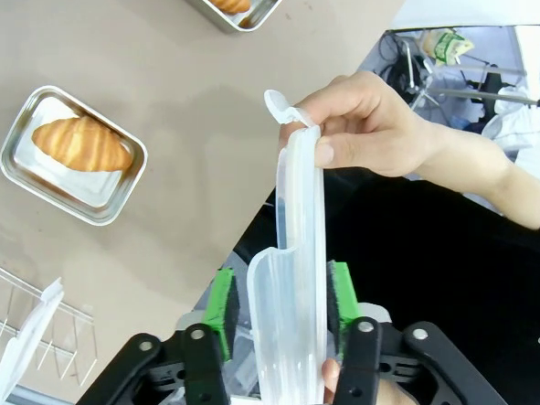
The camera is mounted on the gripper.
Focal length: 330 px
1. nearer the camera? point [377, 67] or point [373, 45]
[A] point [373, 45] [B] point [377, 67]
[A]
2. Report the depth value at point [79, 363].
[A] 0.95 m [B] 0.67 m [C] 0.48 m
[C]
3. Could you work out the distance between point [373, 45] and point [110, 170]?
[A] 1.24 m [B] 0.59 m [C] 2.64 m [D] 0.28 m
[B]
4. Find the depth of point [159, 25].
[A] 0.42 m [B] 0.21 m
[A]
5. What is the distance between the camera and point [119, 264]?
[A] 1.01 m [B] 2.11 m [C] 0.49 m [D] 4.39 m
[C]
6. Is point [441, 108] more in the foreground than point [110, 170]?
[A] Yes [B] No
[B]
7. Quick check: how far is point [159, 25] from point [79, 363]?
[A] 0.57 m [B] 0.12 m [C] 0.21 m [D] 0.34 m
[A]
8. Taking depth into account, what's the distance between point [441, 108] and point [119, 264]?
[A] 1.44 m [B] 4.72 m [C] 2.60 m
[C]
